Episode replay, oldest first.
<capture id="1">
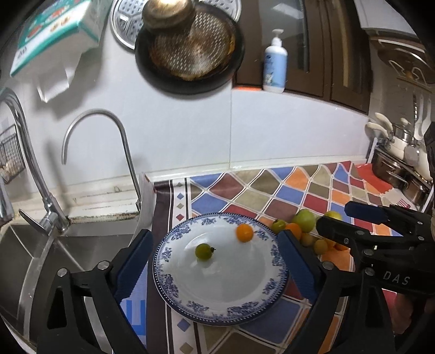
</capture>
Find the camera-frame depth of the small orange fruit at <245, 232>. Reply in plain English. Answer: Seen from the camera, the small orange fruit at <245, 232> lies at a depth of 28.3 centimeters.
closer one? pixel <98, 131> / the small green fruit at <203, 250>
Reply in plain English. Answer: Looking at pixel <98, 131> and the small green fruit at <203, 250>, the camera sits closer to the small green fruit at <203, 250>.
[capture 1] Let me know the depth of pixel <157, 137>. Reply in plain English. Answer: The distance between the lens and pixel <157, 137> is 36.3 centimeters.
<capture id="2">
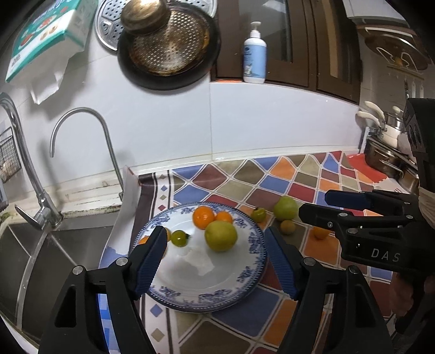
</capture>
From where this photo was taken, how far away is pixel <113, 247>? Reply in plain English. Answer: From the lens, pixel <113, 247> is about 25.1 centimeters away.
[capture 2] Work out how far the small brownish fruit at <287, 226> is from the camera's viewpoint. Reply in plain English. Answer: Along the camera's viewing axis, the small brownish fruit at <287, 226> is 27.2 centimeters out.
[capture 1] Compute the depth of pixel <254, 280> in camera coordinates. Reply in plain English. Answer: The camera sees pixel <254, 280> at a depth of 22.2 centimeters.
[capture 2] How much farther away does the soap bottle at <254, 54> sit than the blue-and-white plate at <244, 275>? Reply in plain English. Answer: Subtracting the depth of the blue-and-white plate at <244, 275> from that of the soap bottle at <254, 54> gives 11.5 centimeters.
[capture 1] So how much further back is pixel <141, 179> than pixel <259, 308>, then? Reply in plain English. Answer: Taking pixel <259, 308> as the reference, pixel <141, 179> is farther away by 15.6 centimeters.
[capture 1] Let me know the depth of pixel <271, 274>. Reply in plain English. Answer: By my estimate, pixel <271, 274> is 22.4 centimeters from the camera.
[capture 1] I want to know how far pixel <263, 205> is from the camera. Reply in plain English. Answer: Pixel <263, 205> lies at roughly 38.3 centimeters from the camera.
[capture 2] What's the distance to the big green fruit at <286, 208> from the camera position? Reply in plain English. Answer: The z-distance from the camera to the big green fruit at <286, 208> is 28.4 centimeters.
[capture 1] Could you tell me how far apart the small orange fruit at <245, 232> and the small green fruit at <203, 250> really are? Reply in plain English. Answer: As the crow flies, the small orange fruit at <245, 232> to the small green fruit at <203, 250> is 8.1 centimeters.
